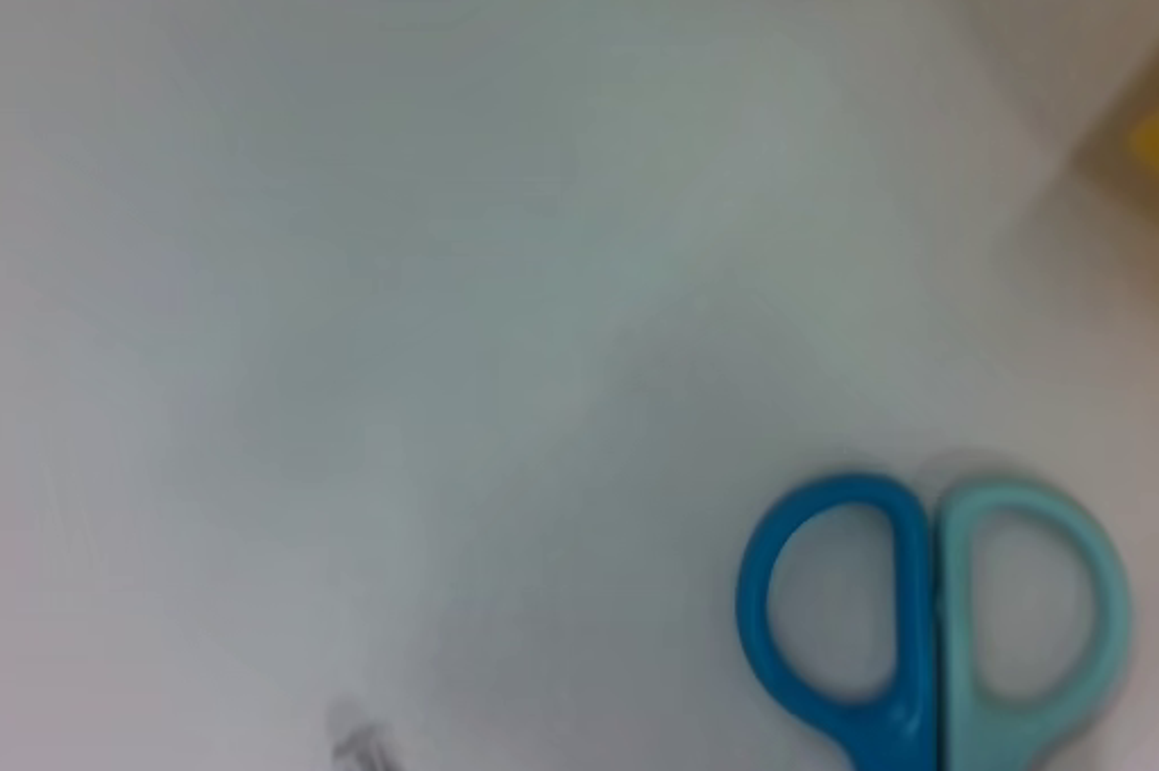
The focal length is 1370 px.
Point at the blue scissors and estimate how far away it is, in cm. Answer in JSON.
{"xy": [937, 697], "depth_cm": 18.3}
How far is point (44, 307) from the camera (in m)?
0.20
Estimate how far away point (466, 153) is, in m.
0.20
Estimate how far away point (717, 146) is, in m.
0.20
